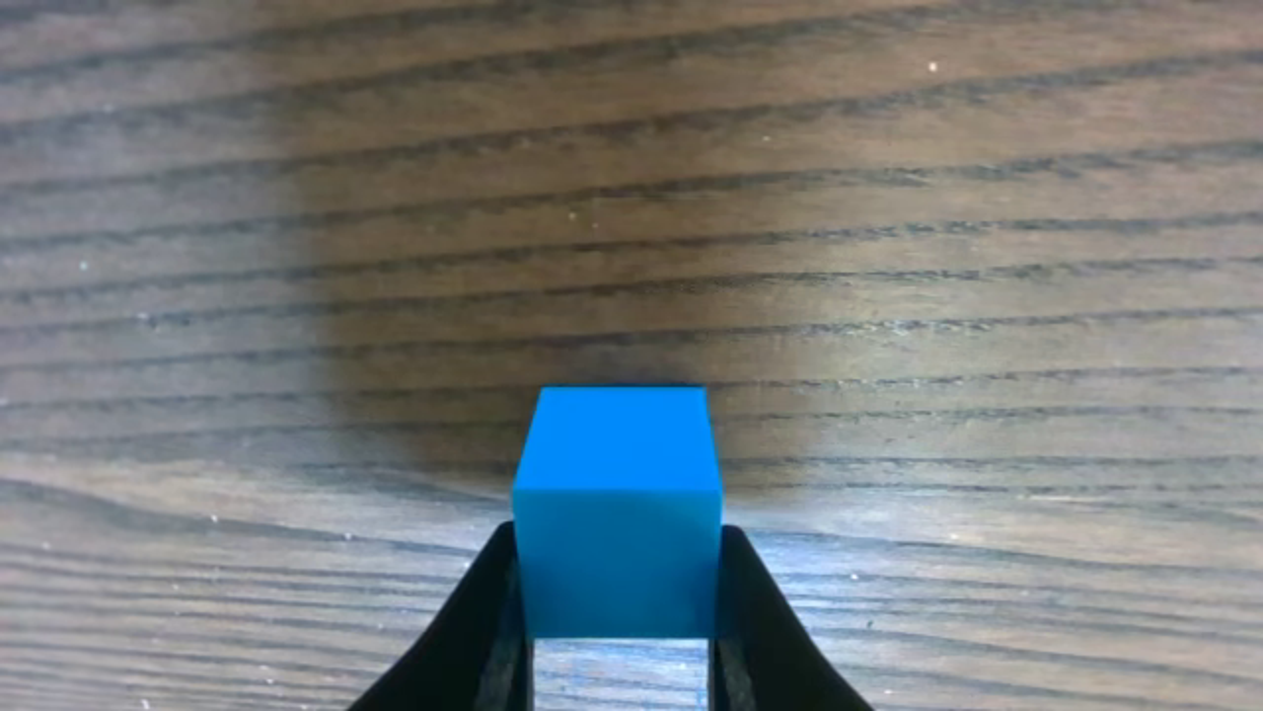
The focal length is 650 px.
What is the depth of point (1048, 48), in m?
0.085
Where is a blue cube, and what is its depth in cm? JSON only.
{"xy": [616, 486], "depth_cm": 8.1}
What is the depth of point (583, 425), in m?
0.094
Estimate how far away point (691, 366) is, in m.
0.103
